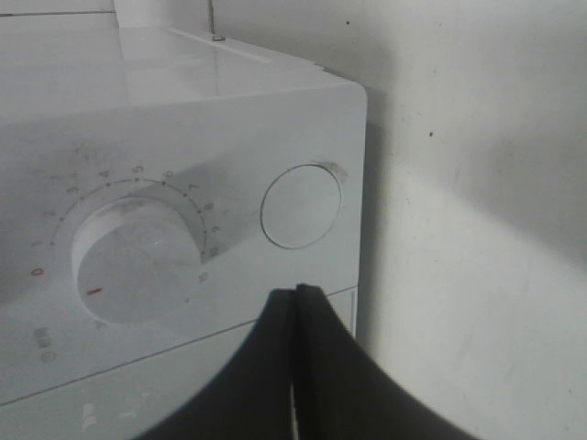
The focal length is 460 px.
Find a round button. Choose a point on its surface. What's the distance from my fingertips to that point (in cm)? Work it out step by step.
Where the fingertips would meet: at (294, 321), depth ≈ 12.0 cm
Round button: at (302, 206), depth ≈ 17.7 cm
Ahead = object depth - fingertip depth = 17.7 - 12.0 = 5.7 cm
Right of the fingertips ≈ 0.3 cm
Down from the fingertips ≈ -3.0 cm
Straight-line distance = √(ahead² + right² + down²) = √(5.7² + 0.3² + (-3.0)²) = 6.4 cm
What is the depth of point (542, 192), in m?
0.14
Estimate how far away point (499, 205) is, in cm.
15.0
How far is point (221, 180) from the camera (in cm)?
15.8
